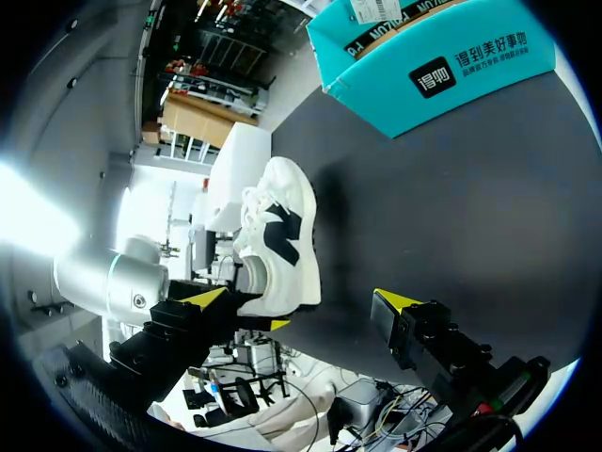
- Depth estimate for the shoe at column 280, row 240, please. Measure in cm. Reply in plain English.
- The estimated depth of the shoe at column 280, row 240 from the camera is 29.9 cm.
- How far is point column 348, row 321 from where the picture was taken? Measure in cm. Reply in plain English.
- From the lens, point column 348, row 321 is about 32.6 cm away.
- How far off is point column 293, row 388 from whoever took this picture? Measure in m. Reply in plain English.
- Measured from the camera, point column 293, row 388 is 1.550 m away.
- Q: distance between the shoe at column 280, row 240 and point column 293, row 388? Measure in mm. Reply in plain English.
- The shoe at column 280, row 240 and point column 293, row 388 are 2127 mm apart.
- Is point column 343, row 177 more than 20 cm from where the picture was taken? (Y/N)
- Y.
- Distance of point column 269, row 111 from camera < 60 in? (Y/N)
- N.
